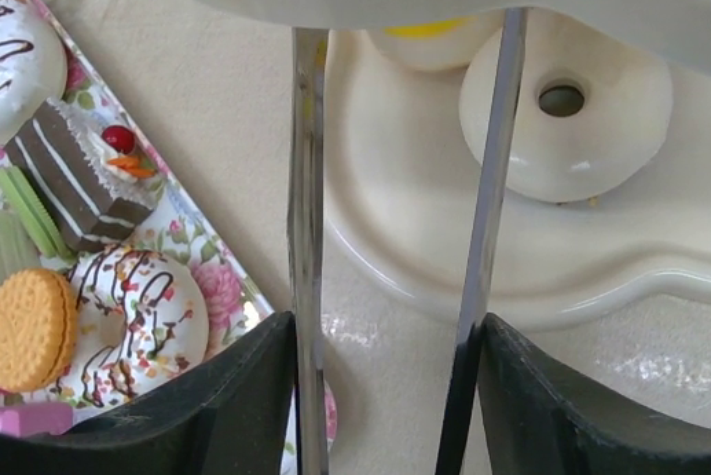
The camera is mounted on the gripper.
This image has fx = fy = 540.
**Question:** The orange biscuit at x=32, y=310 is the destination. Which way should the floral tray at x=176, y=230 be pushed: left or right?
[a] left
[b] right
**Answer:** [a]

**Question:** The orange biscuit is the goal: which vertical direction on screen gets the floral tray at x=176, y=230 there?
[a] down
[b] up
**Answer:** [a]

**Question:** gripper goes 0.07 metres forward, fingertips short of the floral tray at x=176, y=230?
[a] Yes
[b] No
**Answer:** [a]

